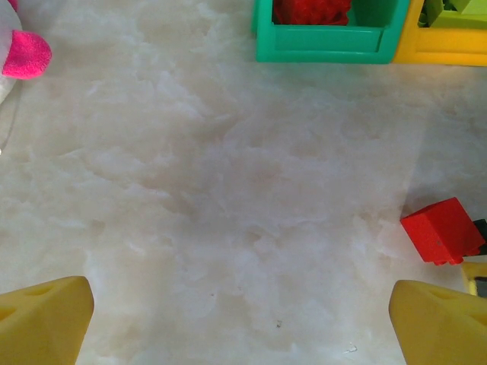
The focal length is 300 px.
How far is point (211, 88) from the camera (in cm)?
27.5
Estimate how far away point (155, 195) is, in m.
0.242
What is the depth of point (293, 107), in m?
0.275
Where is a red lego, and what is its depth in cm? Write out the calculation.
Location: (441, 230)
Endpoints: (429, 205), (459, 262)
Size in pixels = √((459 - 429)² + (262 - 205)²) = 64 px
Actual size ≈ 4.4 cm
Depth = focal length · actual size / size in pixels = 300 · 4.4 / 64 = 20.6 cm
